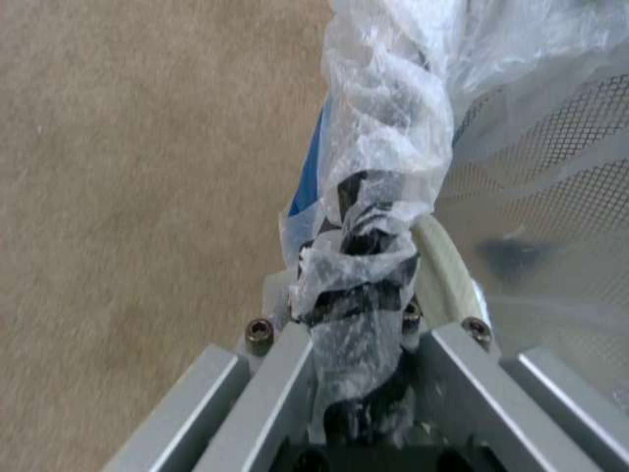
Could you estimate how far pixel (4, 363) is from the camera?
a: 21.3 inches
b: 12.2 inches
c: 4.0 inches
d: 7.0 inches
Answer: b
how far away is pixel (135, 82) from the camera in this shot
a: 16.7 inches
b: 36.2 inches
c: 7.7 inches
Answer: a
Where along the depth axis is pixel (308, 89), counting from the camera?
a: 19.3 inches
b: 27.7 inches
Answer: a
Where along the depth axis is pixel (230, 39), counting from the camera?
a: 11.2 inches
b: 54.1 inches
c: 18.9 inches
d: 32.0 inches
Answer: c
